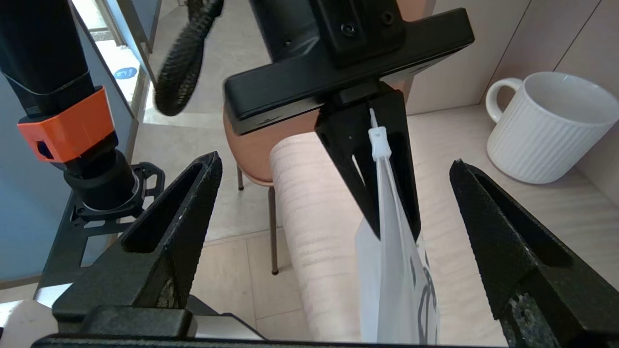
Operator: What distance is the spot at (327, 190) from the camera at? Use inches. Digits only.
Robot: 14.0
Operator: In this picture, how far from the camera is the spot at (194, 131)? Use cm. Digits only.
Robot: 155.9
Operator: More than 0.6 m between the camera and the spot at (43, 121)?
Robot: No.
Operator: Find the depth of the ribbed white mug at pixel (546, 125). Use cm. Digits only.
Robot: 30.2
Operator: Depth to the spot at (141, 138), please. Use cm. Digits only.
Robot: 154.4
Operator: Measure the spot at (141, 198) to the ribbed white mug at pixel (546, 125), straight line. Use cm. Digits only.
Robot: 56.9
